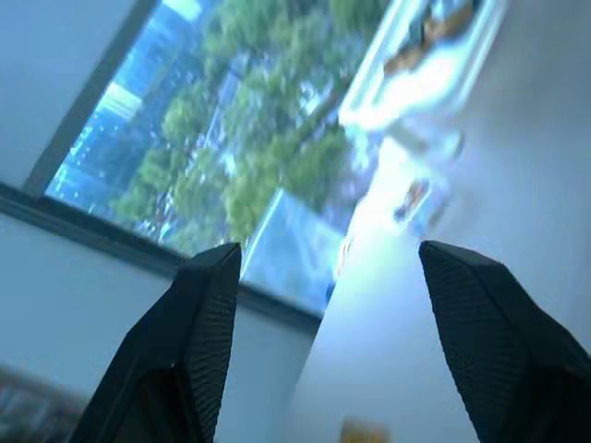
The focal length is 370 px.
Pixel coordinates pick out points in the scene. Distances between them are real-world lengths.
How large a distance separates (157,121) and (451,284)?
2.839 feet

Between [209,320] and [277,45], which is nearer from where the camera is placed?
[209,320]

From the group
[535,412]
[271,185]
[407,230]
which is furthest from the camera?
[271,185]

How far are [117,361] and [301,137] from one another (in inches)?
36.39

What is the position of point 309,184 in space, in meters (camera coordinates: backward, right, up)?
(-0.936, 0.036, 0.100)

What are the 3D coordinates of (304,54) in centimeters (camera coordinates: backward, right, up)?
(-98.7, 2.3, 46.0)

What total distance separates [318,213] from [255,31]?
19.77 inches

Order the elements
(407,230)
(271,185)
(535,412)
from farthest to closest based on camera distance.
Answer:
(271,185)
(407,230)
(535,412)

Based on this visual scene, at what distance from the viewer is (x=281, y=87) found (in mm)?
955

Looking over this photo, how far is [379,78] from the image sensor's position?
0.580 m

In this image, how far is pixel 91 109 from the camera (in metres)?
0.759

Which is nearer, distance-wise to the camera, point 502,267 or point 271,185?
point 502,267

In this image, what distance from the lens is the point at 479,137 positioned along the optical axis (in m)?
0.488

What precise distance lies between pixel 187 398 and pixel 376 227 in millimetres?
549

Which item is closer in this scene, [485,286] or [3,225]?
[485,286]

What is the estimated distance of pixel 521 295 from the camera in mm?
70

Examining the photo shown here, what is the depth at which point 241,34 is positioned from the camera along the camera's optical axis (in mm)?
925

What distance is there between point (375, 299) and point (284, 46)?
744 mm

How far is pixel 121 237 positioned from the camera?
0.755 metres

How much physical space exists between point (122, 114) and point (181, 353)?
85.5 centimetres

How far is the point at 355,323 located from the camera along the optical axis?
1.787ft

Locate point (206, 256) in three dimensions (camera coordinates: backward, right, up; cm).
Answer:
(-9.4, -2.3, -0.8)

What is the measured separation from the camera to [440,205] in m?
0.500
